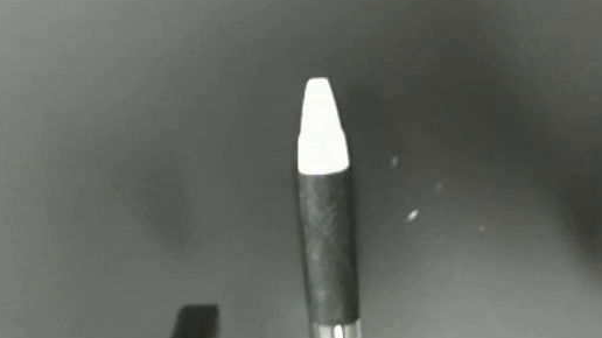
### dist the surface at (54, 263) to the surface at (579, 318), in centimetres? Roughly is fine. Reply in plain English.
12 cm or so.

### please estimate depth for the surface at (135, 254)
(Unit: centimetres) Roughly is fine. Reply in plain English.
Its depth is about 19 cm.

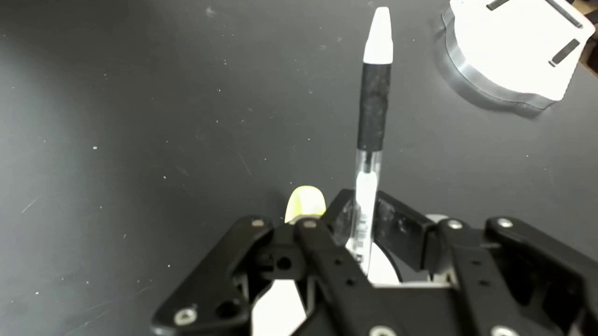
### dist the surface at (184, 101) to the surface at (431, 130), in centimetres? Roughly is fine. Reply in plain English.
26 cm or so.

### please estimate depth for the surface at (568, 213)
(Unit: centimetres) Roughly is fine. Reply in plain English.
Its depth is about 37 cm.

